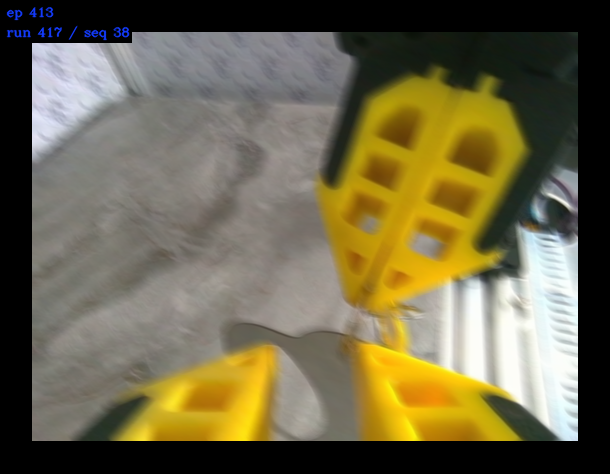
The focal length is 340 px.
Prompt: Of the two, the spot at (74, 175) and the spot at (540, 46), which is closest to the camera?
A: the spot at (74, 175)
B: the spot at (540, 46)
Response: B: the spot at (540, 46)

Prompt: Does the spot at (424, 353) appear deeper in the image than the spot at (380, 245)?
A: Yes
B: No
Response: A: Yes

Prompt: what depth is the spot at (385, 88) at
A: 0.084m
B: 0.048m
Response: A: 0.084m

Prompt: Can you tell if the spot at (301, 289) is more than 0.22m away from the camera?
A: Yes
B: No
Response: A: Yes

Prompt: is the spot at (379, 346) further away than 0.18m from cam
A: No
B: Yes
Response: A: No

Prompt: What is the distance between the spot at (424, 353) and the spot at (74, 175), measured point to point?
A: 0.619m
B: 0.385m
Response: A: 0.619m

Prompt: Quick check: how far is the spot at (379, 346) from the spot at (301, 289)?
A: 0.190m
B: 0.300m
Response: B: 0.300m

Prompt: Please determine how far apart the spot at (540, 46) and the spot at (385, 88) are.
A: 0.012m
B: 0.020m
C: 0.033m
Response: C: 0.033m

